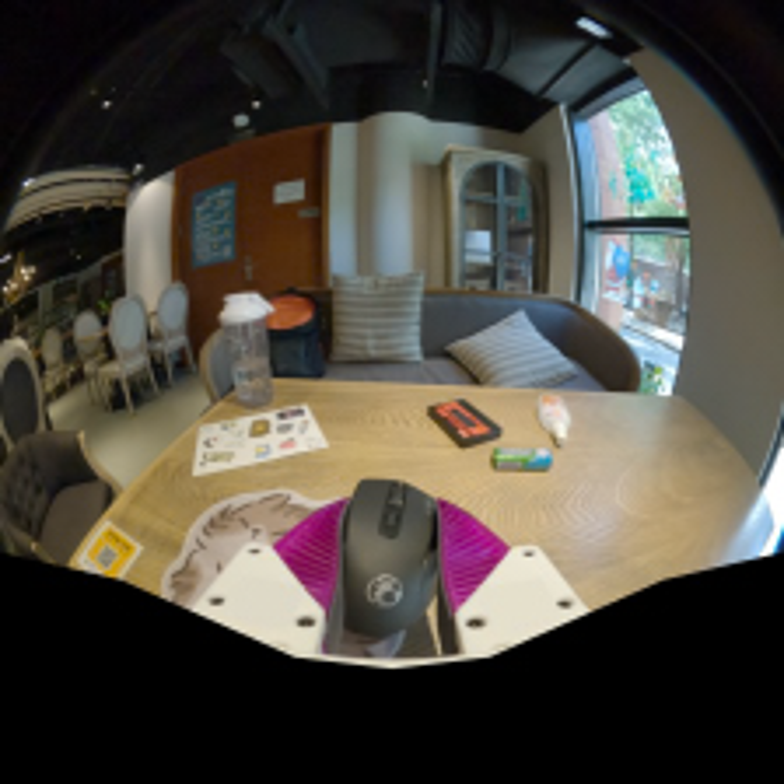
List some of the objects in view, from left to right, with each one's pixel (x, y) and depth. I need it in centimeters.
- white chair: [173, 313], 246.6 cm
- white chair: [215, 358], 114.0 cm
- sticker sheet: [222, 446], 44.8 cm
- clear plastic water bottle: [243, 316], 48.7 cm
- black and orange backpack: [295, 320], 134.9 cm
- striped pillow: [372, 316], 140.9 cm
- black and orange box: [460, 421], 49.6 cm
- green battery: [509, 460], 39.9 cm
- striped pillow: [512, 351], 125.6 cm
- white bottle: [554, 414], 49.4 cm
- gray sofa: [603, 362], 116.8 cm

